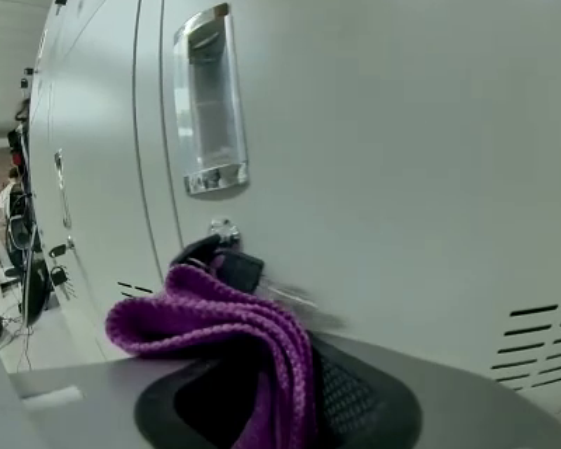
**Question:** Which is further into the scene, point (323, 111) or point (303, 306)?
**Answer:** Point (303, 306)

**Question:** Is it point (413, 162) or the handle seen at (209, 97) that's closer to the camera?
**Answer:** Point (413, 162)

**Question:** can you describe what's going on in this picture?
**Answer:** the camera is close to a row of pale cabinet doors with shiny handles, locks and vent slots. a folded piece of purple fabric is in front, by the dark gripper at the bottom. the far left shows a cluttered part of the room with dark objects and cables.

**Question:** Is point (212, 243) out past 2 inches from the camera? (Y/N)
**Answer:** Y

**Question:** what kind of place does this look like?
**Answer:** it looks like an indoor room with a row of pale metal cabinets or lockers.

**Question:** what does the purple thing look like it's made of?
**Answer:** woven or knitted fabric

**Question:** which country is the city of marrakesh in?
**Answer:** morocco

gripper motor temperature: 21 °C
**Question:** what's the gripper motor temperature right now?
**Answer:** the gripper motor is at 21 °c.

